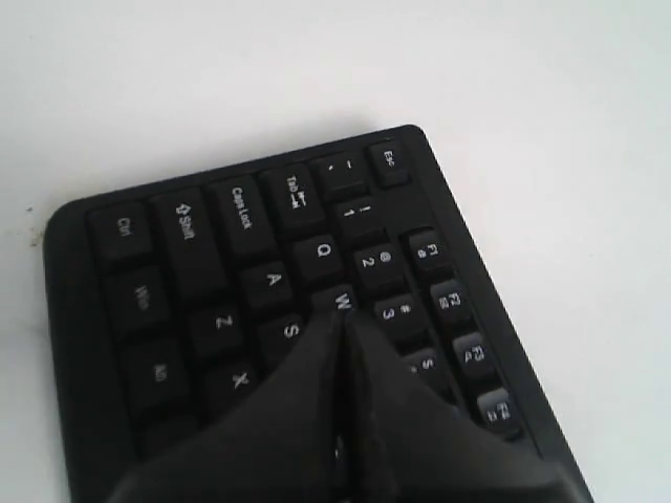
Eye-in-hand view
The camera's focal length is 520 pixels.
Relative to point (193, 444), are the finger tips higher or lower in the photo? higher
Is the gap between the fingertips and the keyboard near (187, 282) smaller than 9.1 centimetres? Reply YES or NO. YES
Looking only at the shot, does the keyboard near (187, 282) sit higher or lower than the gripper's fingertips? higher
